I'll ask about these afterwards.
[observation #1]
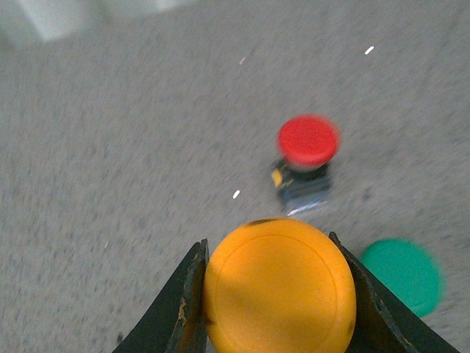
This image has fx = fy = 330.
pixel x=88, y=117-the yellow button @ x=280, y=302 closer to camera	the yellow button @ x=280, y=302
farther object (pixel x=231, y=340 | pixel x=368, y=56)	pixel x=368, y=56
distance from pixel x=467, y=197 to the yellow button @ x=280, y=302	241 mm
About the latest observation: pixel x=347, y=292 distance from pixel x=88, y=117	334 mm
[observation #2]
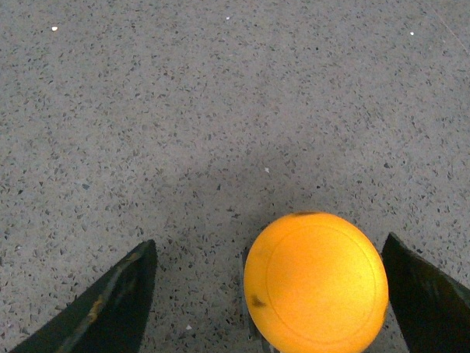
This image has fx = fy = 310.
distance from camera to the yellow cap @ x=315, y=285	76 mm
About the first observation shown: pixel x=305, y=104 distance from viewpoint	317 mm
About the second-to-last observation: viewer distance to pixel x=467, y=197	249 mm
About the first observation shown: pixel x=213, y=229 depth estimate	257 mm
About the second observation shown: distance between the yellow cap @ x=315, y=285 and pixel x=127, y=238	108 mm
